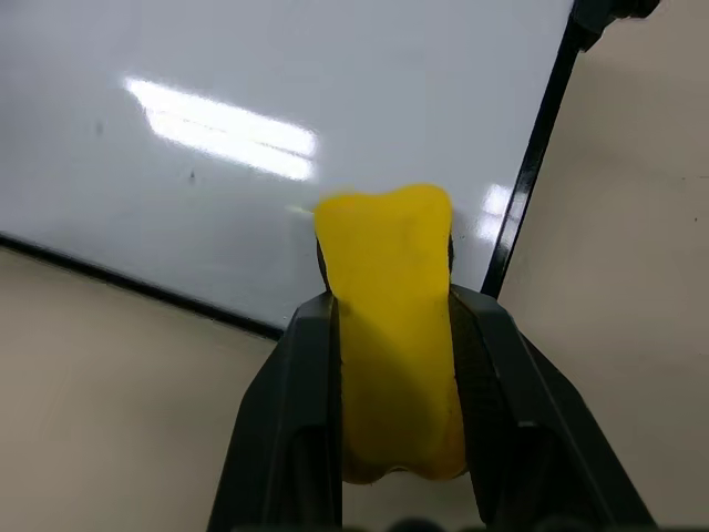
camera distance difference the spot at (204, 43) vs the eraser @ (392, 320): 3 cm
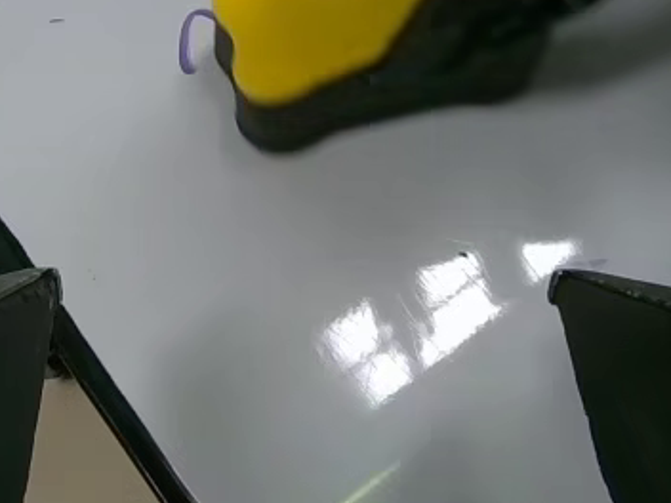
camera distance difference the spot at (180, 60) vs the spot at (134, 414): 4 cm
